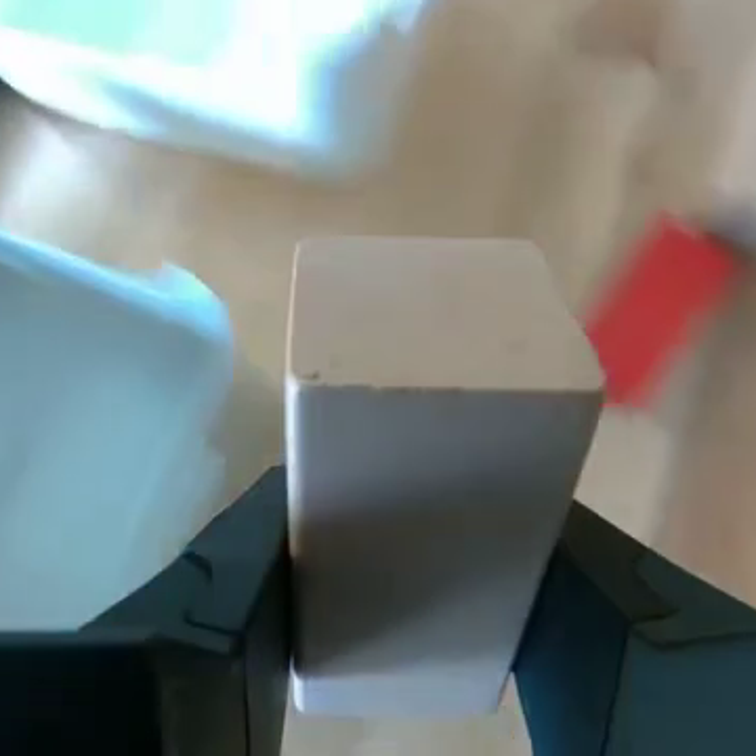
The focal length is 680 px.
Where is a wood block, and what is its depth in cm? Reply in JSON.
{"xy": [444, 370], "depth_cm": 6.4}
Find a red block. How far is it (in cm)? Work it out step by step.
Location: (668, 290)
Endpoints: (612, 285), (687, 339)
Apparent size = sqrt((687 - 612)**2 + (339 - 285)**2) = 92 px
True size ~ 3.0 cm
Distance = focal length * true size / apparent size = 680 * 3.0 / 92 = 22.2 cm
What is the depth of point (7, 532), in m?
0.257
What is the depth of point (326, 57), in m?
0.198
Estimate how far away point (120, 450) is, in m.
0.259
